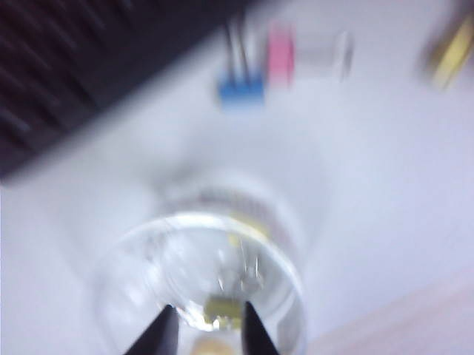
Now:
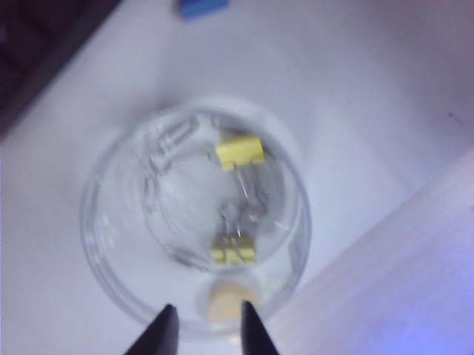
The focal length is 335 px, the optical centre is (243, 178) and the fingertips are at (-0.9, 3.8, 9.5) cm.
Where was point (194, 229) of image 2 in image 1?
[189, 286]
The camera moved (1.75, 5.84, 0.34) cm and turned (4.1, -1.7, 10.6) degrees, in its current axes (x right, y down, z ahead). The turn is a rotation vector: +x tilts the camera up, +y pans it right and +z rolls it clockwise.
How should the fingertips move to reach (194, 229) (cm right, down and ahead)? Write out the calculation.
Same point in image 1: (189, 286)
Lens distortion: small
Without the rotation = (189, 286) rotated by (-4.1, 1.7, -10.6) degrees = (221, 320)
Disparity in y = 320 − 229 = 91 px
Pixels from centre = 320 − 178 = 142 px
Depth = (focal length × move down − pixels from centre × move ahead) ÷ disparity = (335 × 5.84 − 142 × 0.34) ÷ 91 = (1956.4 − 48.28) ÷ 91 = 1908.12 ÷ 91 = 21.0 cm
Right of the camera = (x − centre x) × depth ÷ focal length = (194 − 243) × 21.0 ÷ 335 = -3.1 cm
Down from the camera = (y − centre y) × depth ÷ focal length = (229 − 178) × 21.0 ÷ 335 = 3.2 cm
From the fingertips = (right, down, depth) − fingertips = (-3.1, 3.2, 21.0) − (-0.9, 3.8, 9.5) = (-2.2, -0.6, 11.5) cm
Is that point where the fingertips would close? no
